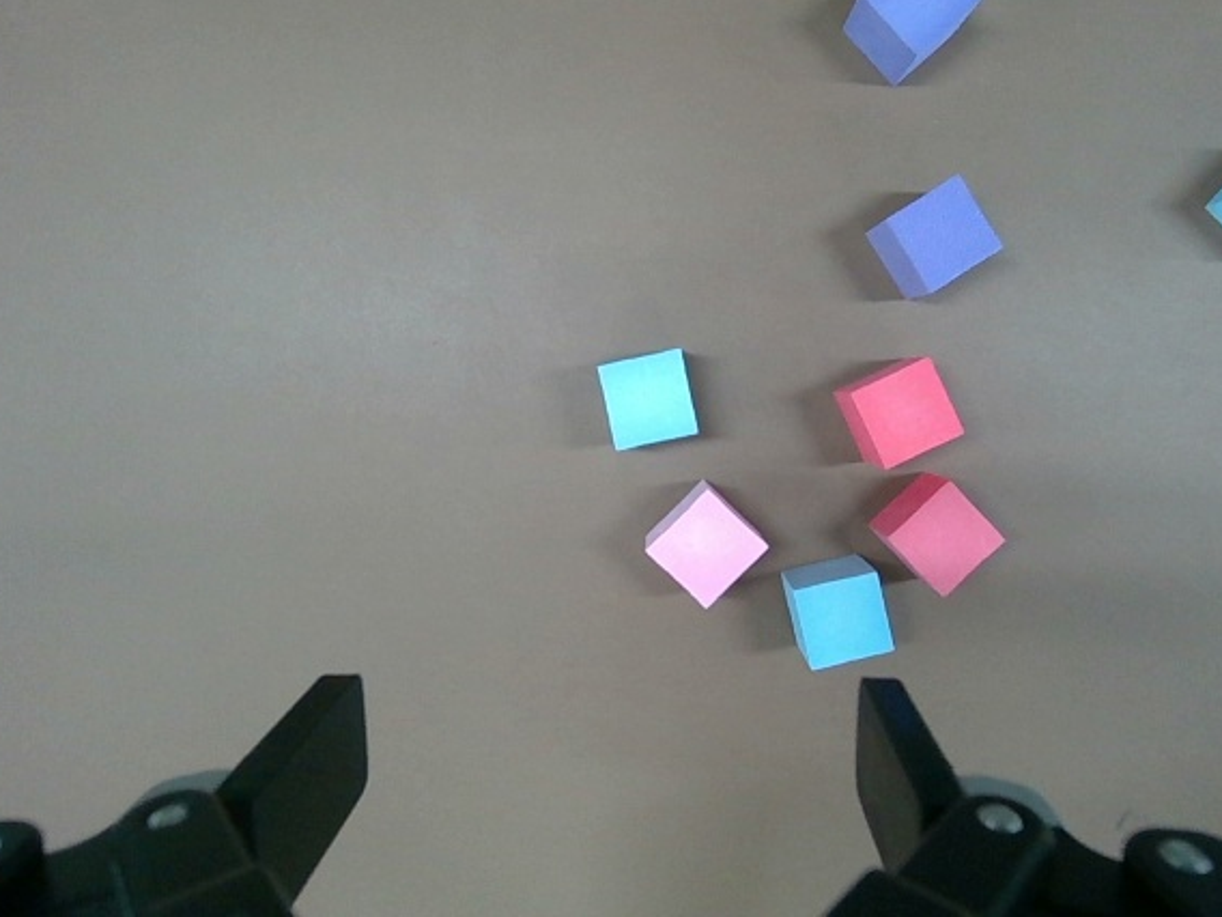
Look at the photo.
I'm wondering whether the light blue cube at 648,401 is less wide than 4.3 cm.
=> No.
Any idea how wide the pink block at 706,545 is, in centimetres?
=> roughly 6.5 cm
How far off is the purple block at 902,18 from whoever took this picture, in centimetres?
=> I'd say 56.9 cm.
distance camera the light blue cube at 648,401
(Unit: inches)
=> About 22.9 in from the camera.
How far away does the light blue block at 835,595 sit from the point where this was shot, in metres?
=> The camera is 0.586 m from the light blue block at 835,595.
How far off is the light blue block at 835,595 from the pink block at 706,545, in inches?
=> About 3.8 in, straight-line.
